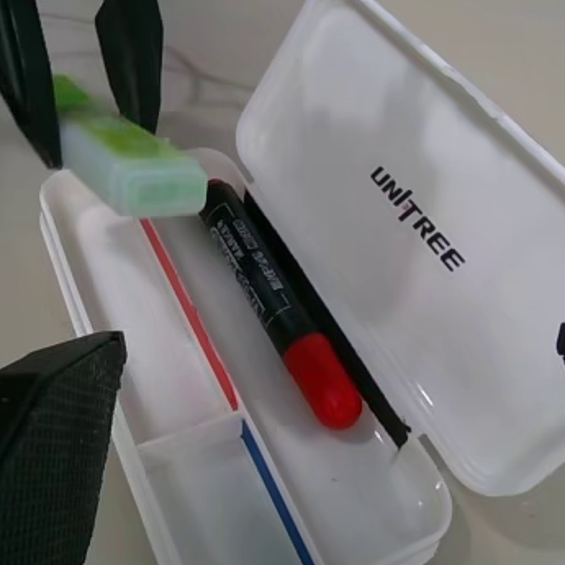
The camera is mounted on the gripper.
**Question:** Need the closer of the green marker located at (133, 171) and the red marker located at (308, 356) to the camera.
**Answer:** green marker

